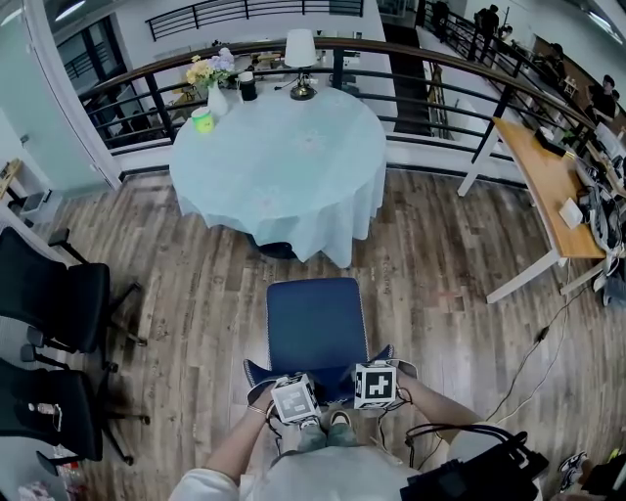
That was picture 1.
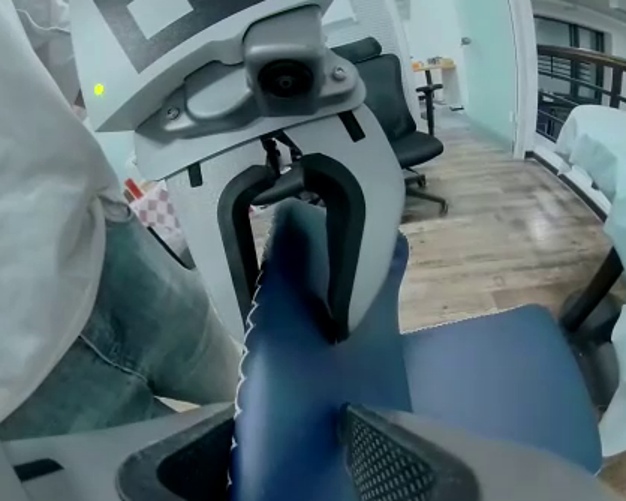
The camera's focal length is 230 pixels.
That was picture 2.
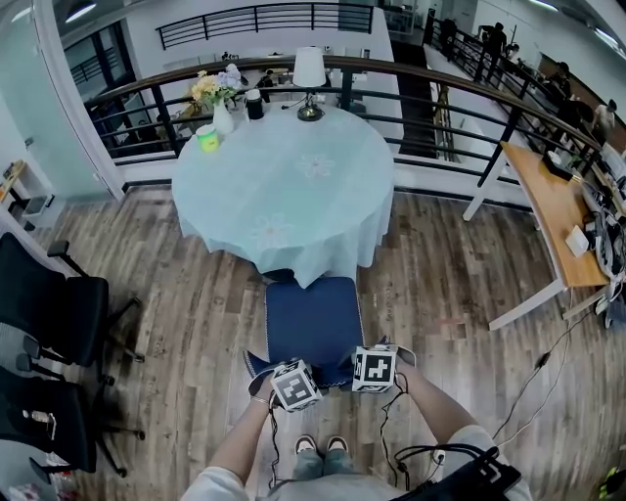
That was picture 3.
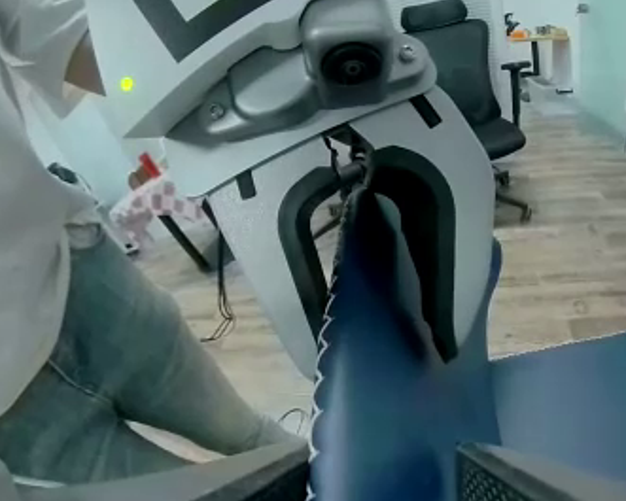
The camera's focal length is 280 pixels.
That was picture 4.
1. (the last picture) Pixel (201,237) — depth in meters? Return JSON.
{"value_m": 2.689}
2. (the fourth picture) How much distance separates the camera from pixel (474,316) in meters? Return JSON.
{"value_m": 0.103}
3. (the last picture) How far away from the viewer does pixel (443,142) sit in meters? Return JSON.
{"value_m": 0.097}
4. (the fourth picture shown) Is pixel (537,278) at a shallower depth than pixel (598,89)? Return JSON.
{"value": true}
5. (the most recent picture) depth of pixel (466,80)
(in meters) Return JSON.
{"value_m": 1.259}
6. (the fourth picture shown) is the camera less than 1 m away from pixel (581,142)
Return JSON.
{"value": false}
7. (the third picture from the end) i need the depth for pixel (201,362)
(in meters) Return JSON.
{"value_m": 0.287}
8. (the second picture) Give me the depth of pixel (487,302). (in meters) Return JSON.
{"value_m": 0.833}
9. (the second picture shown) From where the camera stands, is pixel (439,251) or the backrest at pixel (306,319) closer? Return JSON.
{"value": "backrest at pixel (306,319)"}
